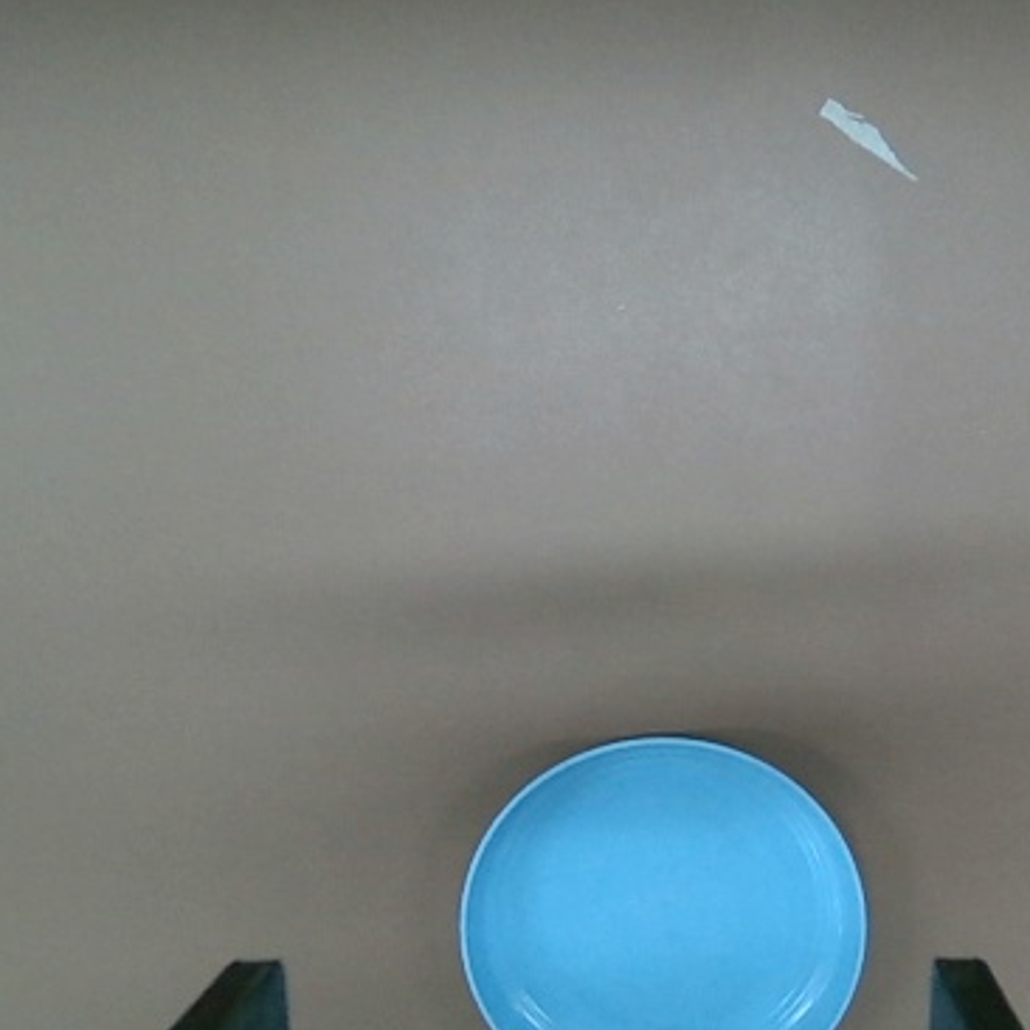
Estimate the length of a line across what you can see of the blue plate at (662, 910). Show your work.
Real size: about 19.7 cm
Opposite edges: (462, 927), (865, 927)
Size in the image = 865 - 462 = 403 px
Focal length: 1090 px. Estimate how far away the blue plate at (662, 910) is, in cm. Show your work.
Depth = focal length * real size / size in the image = 1090 * 19.7 / 403 = 53.3 cm
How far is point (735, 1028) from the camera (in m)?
0.55
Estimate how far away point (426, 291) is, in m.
0.51
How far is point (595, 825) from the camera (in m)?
0.54
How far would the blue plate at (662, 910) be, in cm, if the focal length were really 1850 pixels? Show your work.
Depth = focal length * real size / size in the image = 1850 * 19.7 / 403 = 90.4 cm
